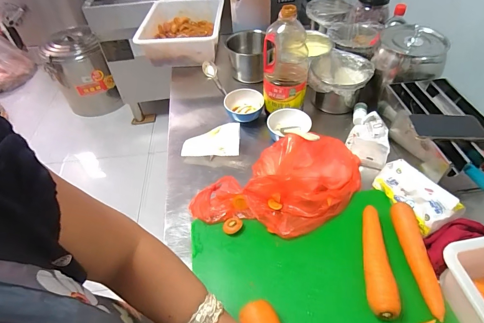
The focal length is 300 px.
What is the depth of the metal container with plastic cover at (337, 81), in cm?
85.7
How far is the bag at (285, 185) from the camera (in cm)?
63.9
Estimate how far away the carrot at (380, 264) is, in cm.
51.9
